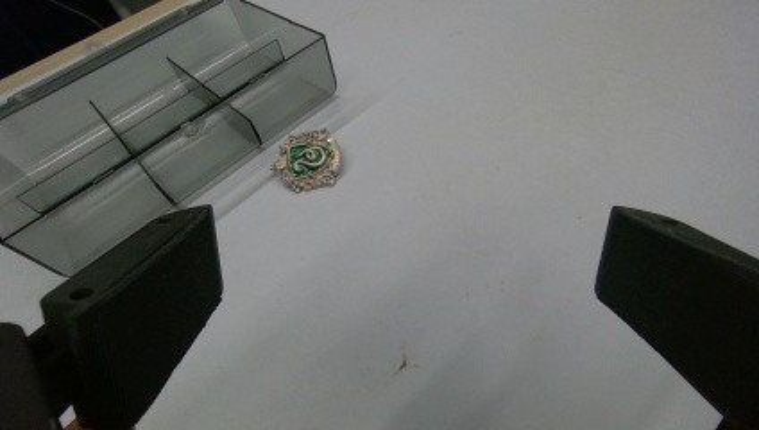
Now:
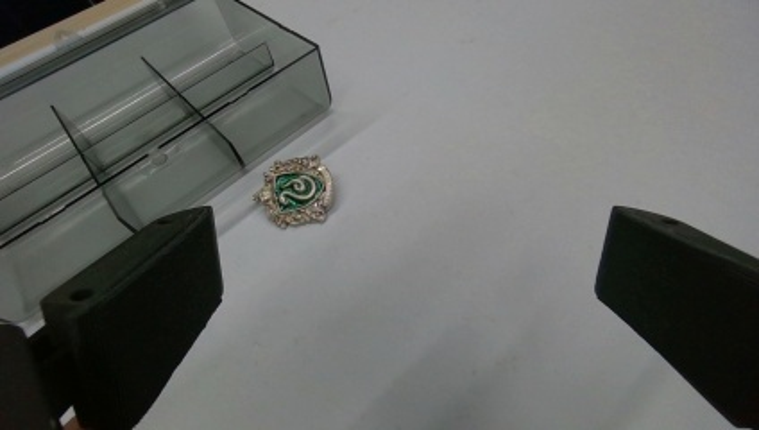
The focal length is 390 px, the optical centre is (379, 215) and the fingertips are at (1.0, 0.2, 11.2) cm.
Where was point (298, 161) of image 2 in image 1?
[309, 134]
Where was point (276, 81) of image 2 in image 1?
[286, 70]
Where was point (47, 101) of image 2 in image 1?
[85, 97]
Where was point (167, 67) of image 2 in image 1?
[190, 66]
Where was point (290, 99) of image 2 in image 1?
[299, 88]
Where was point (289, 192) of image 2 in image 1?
[302, 160]
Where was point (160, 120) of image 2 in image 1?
[184, 110]
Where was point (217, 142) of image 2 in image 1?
[236, 125]
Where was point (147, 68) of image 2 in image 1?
[172, 67]
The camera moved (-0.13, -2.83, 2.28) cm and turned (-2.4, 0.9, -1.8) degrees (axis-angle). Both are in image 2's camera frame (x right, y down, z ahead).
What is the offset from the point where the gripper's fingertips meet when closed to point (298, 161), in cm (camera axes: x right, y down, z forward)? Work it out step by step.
Same point in image 1: (309, 134)
Lens distortion: small
With the camera's turn undone = (309, 134) rotated by (2.4, -0.9, 1.8) degrees = (305, 114)
Disparity in y = 114 − 161 = -47 px
Pixels from centre = 114 − 215 = -101 px
Depth = (focal length × move down − pixels from centre × move ahead) / disparity = (390 × (-2.83) − (-101) × 2.28) / (-47) = (-1103.7 − (-230.28)) / (-47) = -873.42 / (-47) = 18.6 cm
Right of the camera = (x − centre x) × depth / focal length = (298 − 379) × 18.6 / 390 = -3.9 cm
Down from the camera = (y − centre y) × depth / focal length = (161 − 215) × 18.6 / 390 = -2.6 cm
Offset = (right, down, depth) − fingertips = (-3.9, -2.6, 18.6) − (1.0, 0.2, 11.2) = (-4.9, -2.8, 7.4) cm
Would the fingertips close on that exact spot? no
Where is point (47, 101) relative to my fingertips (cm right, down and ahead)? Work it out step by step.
Same point in image 1: (85, 97)
Lens distortion: small
With the camera's turn undone = (85, 97) rotated by (2.4, -0.9, 1.8) degrees = (75, 68)
Disparity in y = 68 − 101 = -33 px
Pixels from centre = 68 − 215 = -147 px
Depth = (focal length × move down − pixels from centre × move ahead) / disparity = (390 × (-2.83) − (-147) × 2.28) / (-33) = (-1103.7 − (-335.16)) / (-33) = -768.54 / (-33) = 23.3 cm
Right of the camera ≈ -20.1 cm
Down from the camera ≈ -6.9 cm
Offset = (right, down, depth) − fingertips = (-20.1, -6.9, 23.3) − (1.0, 0.2, 11.2) = (-21.1, -7.1, 12.1) cm
Would the fingertips close on that exact spot? no
